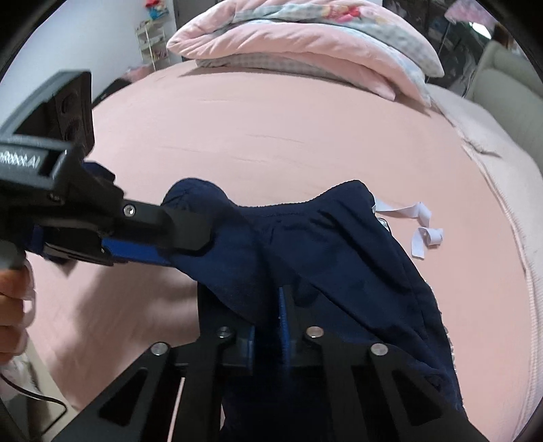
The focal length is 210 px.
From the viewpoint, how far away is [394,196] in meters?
0.227

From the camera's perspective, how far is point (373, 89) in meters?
0.462

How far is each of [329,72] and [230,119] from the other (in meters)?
0.439

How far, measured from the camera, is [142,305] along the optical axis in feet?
0.517

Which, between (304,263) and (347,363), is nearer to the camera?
(347,363)

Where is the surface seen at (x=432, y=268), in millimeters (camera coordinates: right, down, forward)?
(171, 34, 172)

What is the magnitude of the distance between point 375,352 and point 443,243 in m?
0.207

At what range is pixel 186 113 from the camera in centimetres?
37.6

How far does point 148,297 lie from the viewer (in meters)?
0.162

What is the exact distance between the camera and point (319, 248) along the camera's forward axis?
0.556 feet

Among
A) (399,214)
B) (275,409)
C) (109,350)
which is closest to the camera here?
(275,409)

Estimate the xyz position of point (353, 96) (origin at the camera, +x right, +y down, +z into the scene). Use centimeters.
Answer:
(21.4, -36.8, 43.0)

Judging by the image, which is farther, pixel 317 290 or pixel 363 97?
pixel 363 97

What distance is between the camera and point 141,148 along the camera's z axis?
1.007ft

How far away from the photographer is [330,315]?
0.143 meters

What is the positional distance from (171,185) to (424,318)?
314 millimetres

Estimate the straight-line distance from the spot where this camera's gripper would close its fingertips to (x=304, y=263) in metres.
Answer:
0.044

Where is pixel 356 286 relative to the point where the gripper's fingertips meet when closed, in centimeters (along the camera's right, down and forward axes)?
(6.5, 0.3, 2.3)

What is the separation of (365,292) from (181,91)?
0.712m

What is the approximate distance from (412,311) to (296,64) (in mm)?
763

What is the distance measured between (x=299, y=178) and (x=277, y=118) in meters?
0.171

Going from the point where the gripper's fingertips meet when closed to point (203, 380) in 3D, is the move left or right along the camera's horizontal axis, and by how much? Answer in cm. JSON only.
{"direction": "left", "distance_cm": 2.4}

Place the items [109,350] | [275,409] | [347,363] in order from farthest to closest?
[109,350], [275,409], [347,363]

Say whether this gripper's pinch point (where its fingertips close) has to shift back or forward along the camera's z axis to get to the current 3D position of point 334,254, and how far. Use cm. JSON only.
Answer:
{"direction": "forward", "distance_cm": 3.8}

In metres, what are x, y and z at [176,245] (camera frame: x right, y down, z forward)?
(-0.051, 0.005, 0.102)

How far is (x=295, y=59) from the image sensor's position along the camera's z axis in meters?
0.506

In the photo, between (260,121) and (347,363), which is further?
(260,121)
